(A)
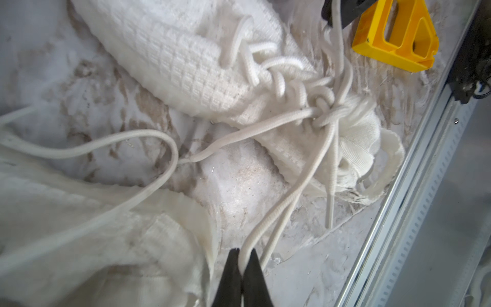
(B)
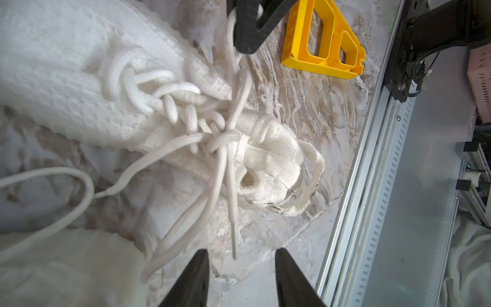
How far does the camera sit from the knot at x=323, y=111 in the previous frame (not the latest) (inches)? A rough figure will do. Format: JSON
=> {"value_in": 4}
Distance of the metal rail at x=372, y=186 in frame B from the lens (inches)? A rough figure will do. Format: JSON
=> {"value_in": 11}
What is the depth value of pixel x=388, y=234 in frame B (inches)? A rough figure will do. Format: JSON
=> {"value_in": 13}
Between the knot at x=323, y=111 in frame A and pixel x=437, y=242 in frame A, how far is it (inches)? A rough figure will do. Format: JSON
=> {"value_in": 19}
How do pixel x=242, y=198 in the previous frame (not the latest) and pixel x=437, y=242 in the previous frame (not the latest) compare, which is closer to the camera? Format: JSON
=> {"value": "pixel x=242, y=198 in the previous frame (not the latest)"}
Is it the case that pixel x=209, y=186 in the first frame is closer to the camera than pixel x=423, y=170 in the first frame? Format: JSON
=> {"value": true}
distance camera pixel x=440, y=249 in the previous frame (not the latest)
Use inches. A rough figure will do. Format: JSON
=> {"value_in": 14}
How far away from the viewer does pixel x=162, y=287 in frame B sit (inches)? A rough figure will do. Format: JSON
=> {"value_in": 6}
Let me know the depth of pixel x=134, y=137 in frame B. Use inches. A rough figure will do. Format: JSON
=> {"value_in": 4}
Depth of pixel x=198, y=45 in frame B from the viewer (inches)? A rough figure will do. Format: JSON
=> {"value_in": 6}
